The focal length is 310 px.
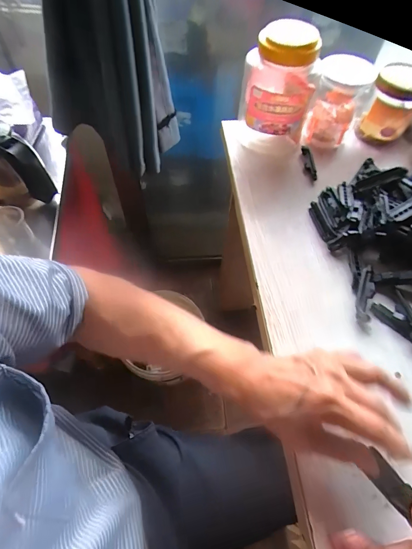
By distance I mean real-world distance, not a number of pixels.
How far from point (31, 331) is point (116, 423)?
0.245 meters

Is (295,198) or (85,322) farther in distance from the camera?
(295,198)

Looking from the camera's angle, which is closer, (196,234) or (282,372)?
(282,372)

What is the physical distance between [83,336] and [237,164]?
14.24 inches

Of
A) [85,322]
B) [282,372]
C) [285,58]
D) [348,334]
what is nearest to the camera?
[282,372]

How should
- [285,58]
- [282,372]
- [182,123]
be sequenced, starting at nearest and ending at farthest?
[282,372]
[285,58]
[182,123]

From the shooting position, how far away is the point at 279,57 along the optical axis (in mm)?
442

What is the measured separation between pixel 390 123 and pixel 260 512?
0.682m

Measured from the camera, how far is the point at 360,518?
28.8 centimetres

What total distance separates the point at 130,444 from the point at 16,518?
246 mm

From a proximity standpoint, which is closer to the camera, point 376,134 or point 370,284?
point 370,284

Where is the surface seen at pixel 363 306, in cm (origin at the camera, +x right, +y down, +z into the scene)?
(19.4, 4.0, 38.1)

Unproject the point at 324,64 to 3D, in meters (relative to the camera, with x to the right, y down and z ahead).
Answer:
(0.184, -0.325, 0.481)

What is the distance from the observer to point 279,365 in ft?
0.999

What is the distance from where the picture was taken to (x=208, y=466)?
1.588ft

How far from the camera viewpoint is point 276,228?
458mm

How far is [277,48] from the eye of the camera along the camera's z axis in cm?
43.0

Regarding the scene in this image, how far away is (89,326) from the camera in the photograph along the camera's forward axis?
0.339 metres

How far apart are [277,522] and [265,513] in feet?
0.072

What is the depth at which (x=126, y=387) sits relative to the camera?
3.324 ft

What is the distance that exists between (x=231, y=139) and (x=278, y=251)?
24.5 cm

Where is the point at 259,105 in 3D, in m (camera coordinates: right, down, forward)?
(0.080, -0.251, 0.462)

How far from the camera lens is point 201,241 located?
1408mm
